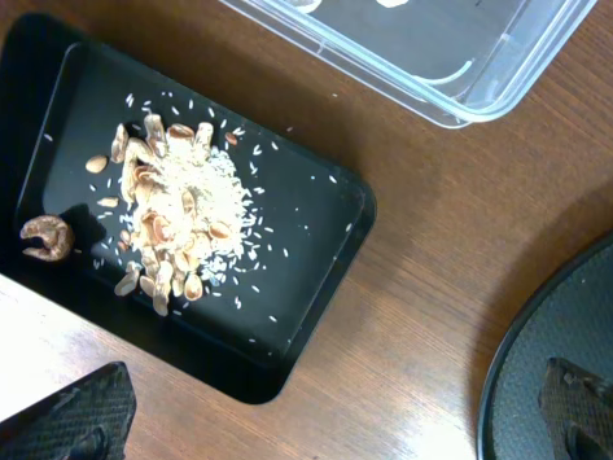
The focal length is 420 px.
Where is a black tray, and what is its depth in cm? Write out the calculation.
Pixel: (68, 79)
Opposite edges: (91, 320), (206, 98)
Size in pixels = √((206 - 91)² + (320 - 98)²) = 250 px
Real size ≈ 18.5 cm
Distance = focal length × real size / size in pixels = 420 × 18.5 / 250 = 31.1 cm
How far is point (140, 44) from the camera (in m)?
0.303
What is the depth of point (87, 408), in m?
0.078
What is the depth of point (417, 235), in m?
0.310
